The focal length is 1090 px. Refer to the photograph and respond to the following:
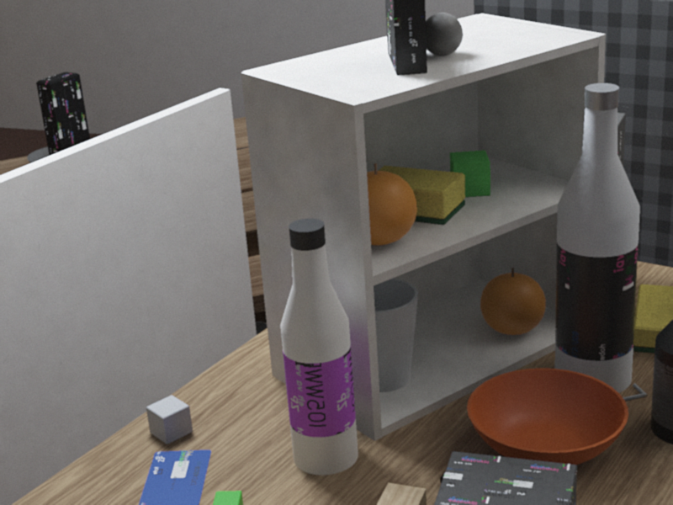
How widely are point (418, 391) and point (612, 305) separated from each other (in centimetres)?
20.8

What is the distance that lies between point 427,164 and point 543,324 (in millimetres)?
217

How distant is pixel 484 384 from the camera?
1.03 meters

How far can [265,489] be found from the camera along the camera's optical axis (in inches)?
38.17

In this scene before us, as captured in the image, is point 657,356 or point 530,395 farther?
point 530,395

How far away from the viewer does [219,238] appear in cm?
168.6

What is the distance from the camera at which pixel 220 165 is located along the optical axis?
1657mm

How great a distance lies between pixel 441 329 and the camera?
3.951ft

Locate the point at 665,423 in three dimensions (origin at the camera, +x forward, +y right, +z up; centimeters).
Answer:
(98.9, 29.8, -15.5)

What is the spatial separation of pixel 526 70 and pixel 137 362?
2.411 ft

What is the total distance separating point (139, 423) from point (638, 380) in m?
0.50

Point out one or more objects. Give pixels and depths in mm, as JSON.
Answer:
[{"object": "cube", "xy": [473, 171], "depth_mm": 1117}, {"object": "ball", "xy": [443, 34], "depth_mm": 1008}, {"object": "bottle", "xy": [317, 359], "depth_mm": 936}]

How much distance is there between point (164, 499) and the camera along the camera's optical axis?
96.4 cm

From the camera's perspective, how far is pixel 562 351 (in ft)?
3.54

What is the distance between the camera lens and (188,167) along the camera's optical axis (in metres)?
1.59

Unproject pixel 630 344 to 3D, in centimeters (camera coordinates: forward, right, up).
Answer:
(106.8, 28.8, -9.0)

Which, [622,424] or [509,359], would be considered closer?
[622,424]

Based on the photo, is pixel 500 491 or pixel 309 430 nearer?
pixel 500 491
